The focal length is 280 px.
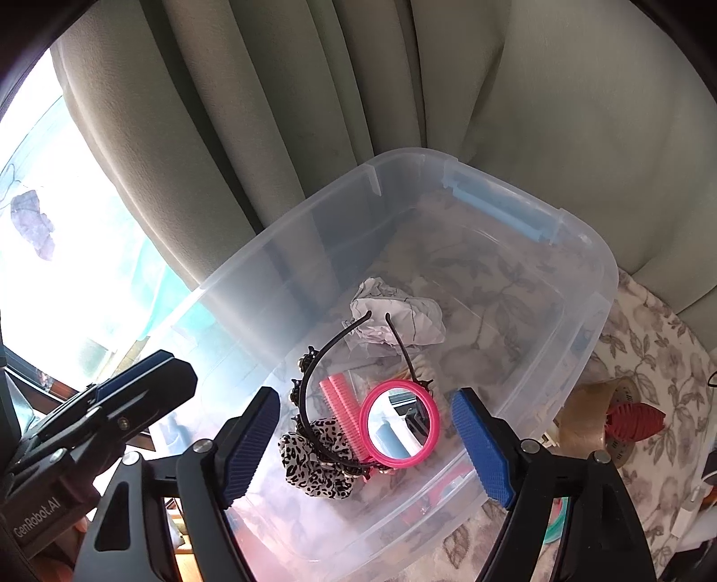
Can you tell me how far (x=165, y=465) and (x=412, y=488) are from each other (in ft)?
0.745

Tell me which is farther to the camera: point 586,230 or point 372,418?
point 372,418

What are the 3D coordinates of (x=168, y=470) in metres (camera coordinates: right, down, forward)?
(-0.060, 0.048, 0.059)

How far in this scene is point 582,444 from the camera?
0.521 feet

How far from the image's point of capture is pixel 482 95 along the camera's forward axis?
0.232 meters

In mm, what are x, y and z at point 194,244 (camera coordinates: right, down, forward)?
(-132, -55, 181)

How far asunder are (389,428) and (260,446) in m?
0.143

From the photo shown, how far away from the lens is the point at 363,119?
296 millimetres

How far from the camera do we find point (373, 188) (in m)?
0.217

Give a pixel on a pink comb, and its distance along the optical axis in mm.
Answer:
(343, 399), 234 mm

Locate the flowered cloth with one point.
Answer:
(650,358)

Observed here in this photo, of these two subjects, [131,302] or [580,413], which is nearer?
[580,413]

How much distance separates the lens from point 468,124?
28.0 centimetres

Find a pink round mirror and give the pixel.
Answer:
(401, 425)

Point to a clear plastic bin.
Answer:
[601, 269]

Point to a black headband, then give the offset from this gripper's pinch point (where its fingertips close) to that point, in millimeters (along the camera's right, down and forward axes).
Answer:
[302, 395], offset (-59, 40, 121)

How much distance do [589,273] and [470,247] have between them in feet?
0.396

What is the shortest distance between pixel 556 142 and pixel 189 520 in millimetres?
400

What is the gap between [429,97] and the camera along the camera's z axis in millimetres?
276

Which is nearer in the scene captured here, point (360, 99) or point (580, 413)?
point (580, 413)

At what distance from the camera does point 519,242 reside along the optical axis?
186 mm

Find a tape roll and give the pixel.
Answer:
[592,417]

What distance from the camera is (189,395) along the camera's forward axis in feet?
0.317
